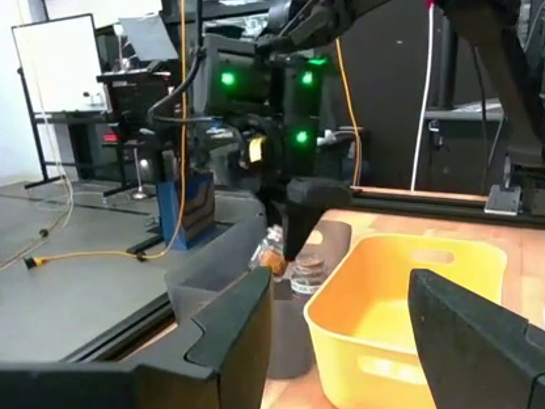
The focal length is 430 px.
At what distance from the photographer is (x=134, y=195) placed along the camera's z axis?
4245mm

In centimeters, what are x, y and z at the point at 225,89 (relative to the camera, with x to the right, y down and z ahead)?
(-4.4, -10.9, 41.1)

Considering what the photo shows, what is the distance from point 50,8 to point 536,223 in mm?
4748

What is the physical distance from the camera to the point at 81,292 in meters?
2.468

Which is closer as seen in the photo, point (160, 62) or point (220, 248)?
point (220, 248)

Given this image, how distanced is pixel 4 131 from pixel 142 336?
15.569 ft

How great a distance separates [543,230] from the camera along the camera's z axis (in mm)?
647

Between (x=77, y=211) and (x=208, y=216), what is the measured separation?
1.499 meters

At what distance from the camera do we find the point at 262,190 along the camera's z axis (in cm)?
46.1

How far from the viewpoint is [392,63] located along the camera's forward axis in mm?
2605

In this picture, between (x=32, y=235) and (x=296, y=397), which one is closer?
(x=296, y=397)

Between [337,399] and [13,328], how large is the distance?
2.325 meters

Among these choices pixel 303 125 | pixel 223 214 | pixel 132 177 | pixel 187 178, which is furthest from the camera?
pixel 132 177

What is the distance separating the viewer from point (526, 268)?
534mm

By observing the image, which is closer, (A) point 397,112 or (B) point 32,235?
(A) point 397,112

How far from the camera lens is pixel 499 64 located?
1.827 feet

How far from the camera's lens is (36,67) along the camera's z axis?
398.0 centimetres

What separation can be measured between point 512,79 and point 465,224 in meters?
0.246

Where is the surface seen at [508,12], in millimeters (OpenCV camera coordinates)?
(290, -235, 508)

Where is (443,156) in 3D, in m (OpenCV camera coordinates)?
(0.475, -0.133, 1.157)

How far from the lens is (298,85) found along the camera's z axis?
43.5 centimetres

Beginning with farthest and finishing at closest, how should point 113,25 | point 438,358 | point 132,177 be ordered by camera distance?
point 132,177, point 113,25, point 438,358

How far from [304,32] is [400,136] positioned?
2.452 meters
